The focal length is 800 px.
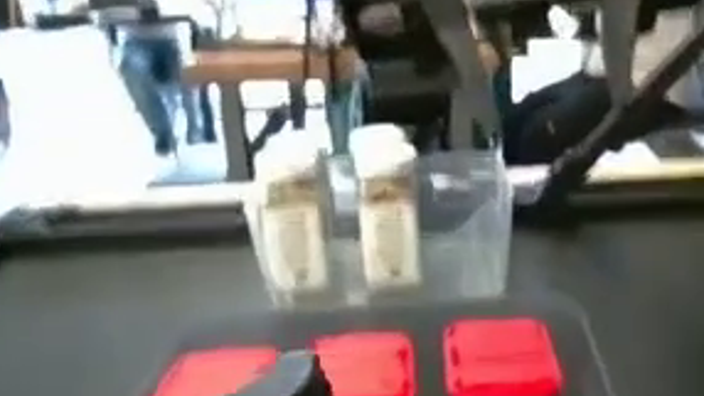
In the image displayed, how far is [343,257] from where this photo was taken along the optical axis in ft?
1.955

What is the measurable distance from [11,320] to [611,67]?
1.620 ft

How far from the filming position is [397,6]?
0.396m

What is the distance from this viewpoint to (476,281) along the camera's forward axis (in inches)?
23.23

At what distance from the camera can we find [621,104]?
1.179 feet

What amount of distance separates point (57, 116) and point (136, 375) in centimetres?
401.8

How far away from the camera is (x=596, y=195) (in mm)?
758

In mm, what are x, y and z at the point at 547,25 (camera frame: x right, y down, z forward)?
(104, -92, 419)

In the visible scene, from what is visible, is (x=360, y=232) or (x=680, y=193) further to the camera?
(x=680, y=193)

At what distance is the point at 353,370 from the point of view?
0.339 meters

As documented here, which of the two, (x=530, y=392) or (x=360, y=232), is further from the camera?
(x=360, y=232)

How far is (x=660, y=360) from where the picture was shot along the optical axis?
0.478 metres

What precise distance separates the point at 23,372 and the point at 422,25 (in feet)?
1.181

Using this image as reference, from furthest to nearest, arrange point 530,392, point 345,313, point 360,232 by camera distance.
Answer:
point 360,232
point 345,313
point 530,392

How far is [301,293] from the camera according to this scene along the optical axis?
2.007 feet

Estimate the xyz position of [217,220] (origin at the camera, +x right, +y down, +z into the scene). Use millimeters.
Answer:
(-124, 23, 808)

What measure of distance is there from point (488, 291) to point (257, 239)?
0.174 m

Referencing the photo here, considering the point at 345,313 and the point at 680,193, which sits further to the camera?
the point at 680,193

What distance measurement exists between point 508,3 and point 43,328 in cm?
42.4

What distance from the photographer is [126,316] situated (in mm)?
637

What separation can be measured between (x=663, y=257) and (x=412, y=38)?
13.54 inches

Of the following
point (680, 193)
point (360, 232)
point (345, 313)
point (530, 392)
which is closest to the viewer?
point (530, 392)

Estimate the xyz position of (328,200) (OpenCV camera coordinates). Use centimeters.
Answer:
(-1.5, 0.2, 61.8)
